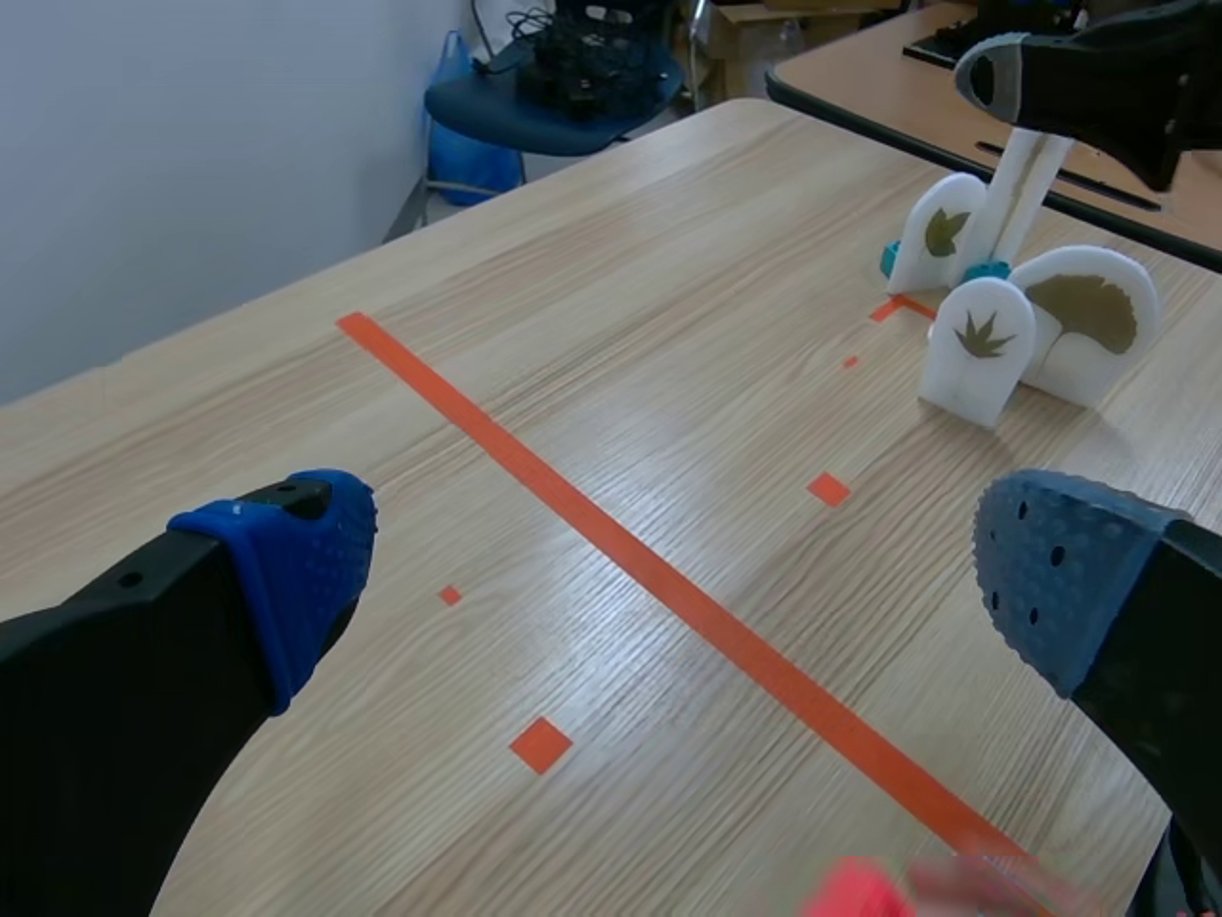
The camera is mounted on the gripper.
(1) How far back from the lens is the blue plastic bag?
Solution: Somewhere near 197 centimetres.
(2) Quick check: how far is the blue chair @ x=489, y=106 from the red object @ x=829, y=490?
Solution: Roughly 141 centimetres in a straight line.
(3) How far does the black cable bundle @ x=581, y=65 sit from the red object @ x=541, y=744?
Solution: Just about 156 centimetres.
